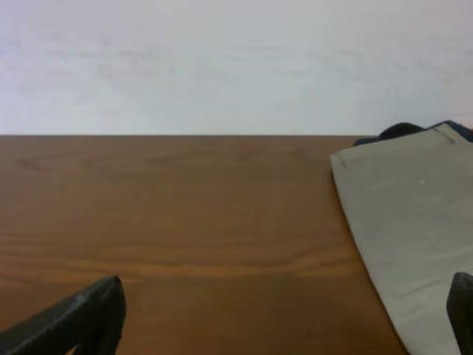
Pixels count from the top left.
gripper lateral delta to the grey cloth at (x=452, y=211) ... right by 0.187 m
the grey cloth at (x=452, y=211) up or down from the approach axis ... down
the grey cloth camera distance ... 0.367 m
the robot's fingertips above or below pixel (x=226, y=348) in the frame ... above
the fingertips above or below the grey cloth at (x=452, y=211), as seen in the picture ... below
